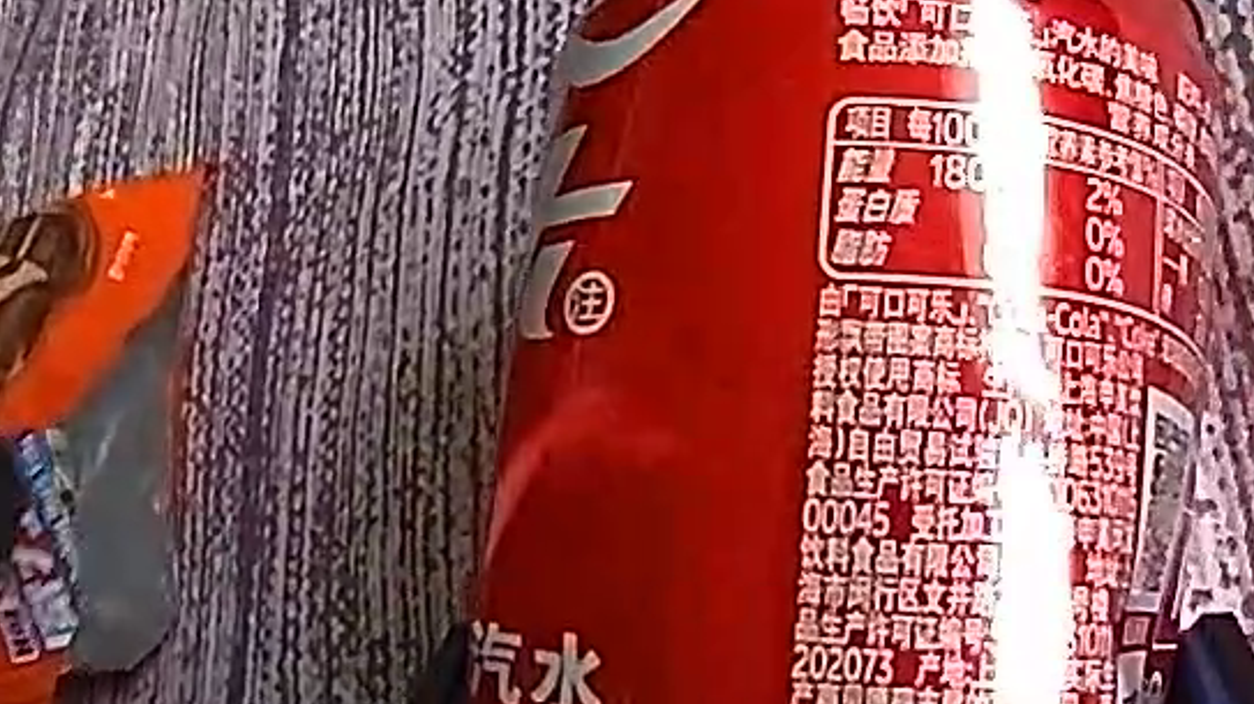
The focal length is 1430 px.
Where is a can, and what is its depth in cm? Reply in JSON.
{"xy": [857, 370], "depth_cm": 10.1}
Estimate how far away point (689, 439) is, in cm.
10.1
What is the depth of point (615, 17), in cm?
11.5
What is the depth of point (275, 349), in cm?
19.3
